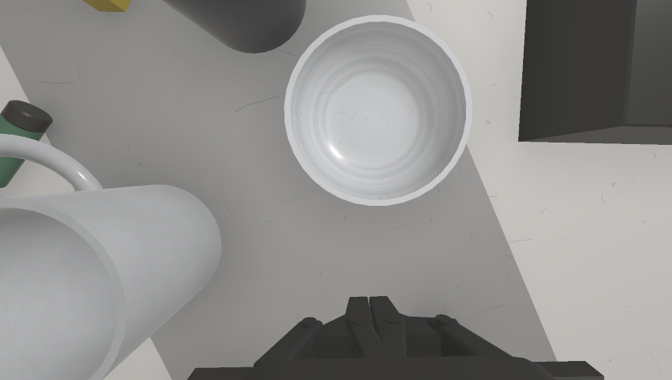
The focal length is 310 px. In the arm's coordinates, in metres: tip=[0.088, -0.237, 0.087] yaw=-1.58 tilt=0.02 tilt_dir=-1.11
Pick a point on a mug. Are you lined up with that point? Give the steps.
Mug: pixel (71, 280)
Going straight down, the gripper lands at: (356, 259)
Gap right in the picture ≈ -0.148 m
Gap up in the picture ≈ 0.001 m
Picture right, in the arm's axes = (cos(yaw), sin(yaw)) = (cos(-1.58), sin(-1.58)) = (-0.009, -1.000)
Picture up, in the arm's axes = (-sin(yaw), cos(yaw)) = (1.000, -0.009)
Move = gap right × picture right + gap up × picture up = -0.148 × (-0.009, -1.000) + 0.001 × (1.000, -0.009) = (0.002, 0.148) m
New position = tip + move = (0.088, -0.237) + (0.002, 0.148) = (0.090, -0.089) m
Length of the move = √(0.002² + 0.148²) = 0.148 m
Lined up (within 0.02 m)? 0.148 ≥ 0.02, so no
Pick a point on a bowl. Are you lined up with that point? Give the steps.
Bowl: pixel (378, 110)
Going straight down, the gripper lands at: (356, 259)
Gap right in the picture ≈ 0.014 m
Gap up in the picture ≈ 0.087 m
Picture right, in the arm's axes = (cos(yaw), sin(yaw)) = (cos(-1.58), sin(-1.58)) = (-0.009, -1.000)
Picture up, in the arm's axes = (-sin(yaw), cos(yaw)) = (1.000, -0.009)
Move = gap right × picture right + gap up × picture up = 0.014 × (-0.009, -1.000) + 0.087 × (1.000, -0.009) = (0.087, -0.015) m
New position = tip + move = (0.088, -0.237) + (0.087, -0.015) = (0.175, -0.252) m
Length of the move = √(0.087² + (-0.015)²) = 0.088 m
Lined up (within 0.02 m)? 0.088 ≥ 0.02, so no
